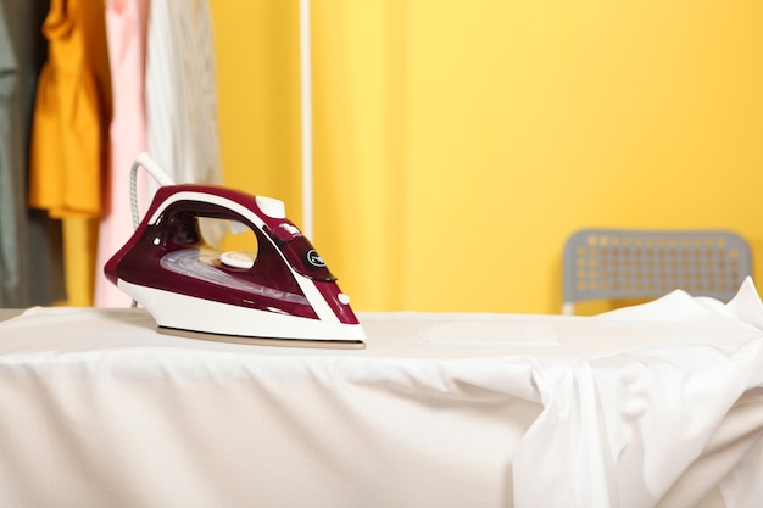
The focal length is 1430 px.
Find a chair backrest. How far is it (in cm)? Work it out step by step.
Pixel: (652, 263)
Opposite edges: (564, 268), (750, 261)
Apparent span = √((750 − 564)² + (268 − 261)²) = 186 px
Actual span ≈ 36.8 cm
Depth = focal length × actual span / apparent span = 1430 × 36.8 / 186 = 282.9 cm
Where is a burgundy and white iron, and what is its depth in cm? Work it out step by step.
Pixel: (230, 278)
Opposite edges: (135, 232), (362, 329)
Apparent span = √((362 − 135)² + (329 − 232)²) = 247 px
Actual span ≈ 27.4 cm
Depth = focal length × actual span / apparent span = 1430 × 27.4 / 247 = 158.6 cm
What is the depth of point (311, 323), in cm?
153.2
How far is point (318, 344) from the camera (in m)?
1.526
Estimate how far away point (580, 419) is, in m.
1.430
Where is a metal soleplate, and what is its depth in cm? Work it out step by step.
Pixel: (266, 341)
Opposite edges: (156, 329), (363, 346)
Apparent span = √((363 − 156)² + (346 − 329)²) = 208 px
Actual span ≈ 22.1 cm
Depth = focal length × actual span / apparent span = 1430 × 22.1 / 208 = 151.9 cm
